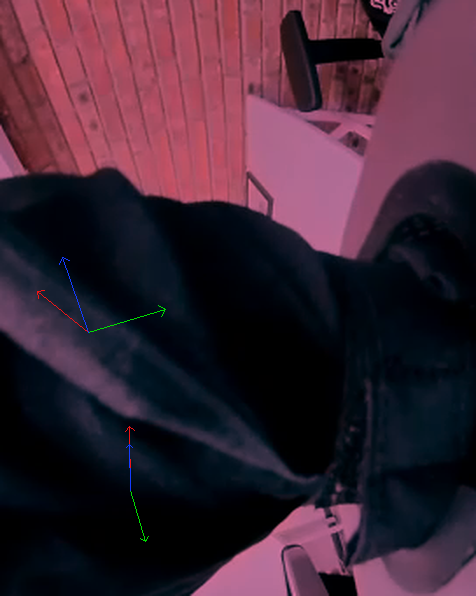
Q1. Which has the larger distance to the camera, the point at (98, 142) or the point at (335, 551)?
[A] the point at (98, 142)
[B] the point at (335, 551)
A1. B

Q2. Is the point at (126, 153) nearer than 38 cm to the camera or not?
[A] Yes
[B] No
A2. B

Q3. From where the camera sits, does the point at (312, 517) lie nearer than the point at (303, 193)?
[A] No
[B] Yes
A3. A

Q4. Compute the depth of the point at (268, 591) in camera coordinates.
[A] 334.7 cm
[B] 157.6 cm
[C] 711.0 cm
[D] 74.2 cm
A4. B

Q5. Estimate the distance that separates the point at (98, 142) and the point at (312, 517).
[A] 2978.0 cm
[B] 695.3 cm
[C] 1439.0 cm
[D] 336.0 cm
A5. D

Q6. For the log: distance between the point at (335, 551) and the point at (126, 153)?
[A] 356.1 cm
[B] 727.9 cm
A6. A

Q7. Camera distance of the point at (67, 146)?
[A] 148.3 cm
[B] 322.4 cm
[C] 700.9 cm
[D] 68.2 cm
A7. D

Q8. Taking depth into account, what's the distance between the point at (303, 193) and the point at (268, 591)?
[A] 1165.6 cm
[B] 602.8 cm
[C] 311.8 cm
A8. C

